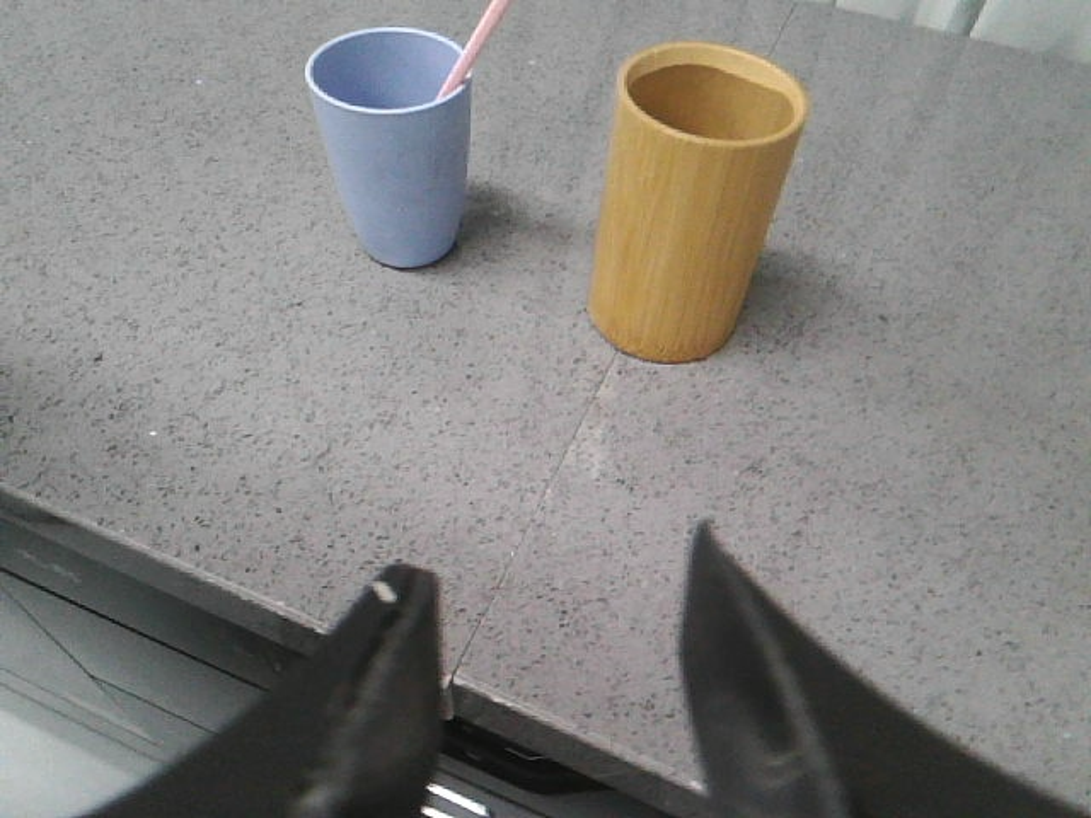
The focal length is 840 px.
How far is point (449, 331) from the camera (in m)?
0.44
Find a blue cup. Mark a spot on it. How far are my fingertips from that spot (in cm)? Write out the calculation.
Where the fingertips would meet: at (561, 619), depth: about 11.7 cm
Blue cup: at (396, 144), depth: about 39.2 cm
Ahead = object depth - fingertip depth = 39.2 - 11.7 = 27.5 cm
Right of the fingertips: about -7.0 cm
Down from the fingertips: about -14.6 cm
Total distance = sqrt(ahead^2 + right^2 + down^2) = sqrt(27.5^2 + (-7.0)^2 + (-14.6)^2) = 31.9 cm
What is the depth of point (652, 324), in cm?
41.1
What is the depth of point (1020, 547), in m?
0.37
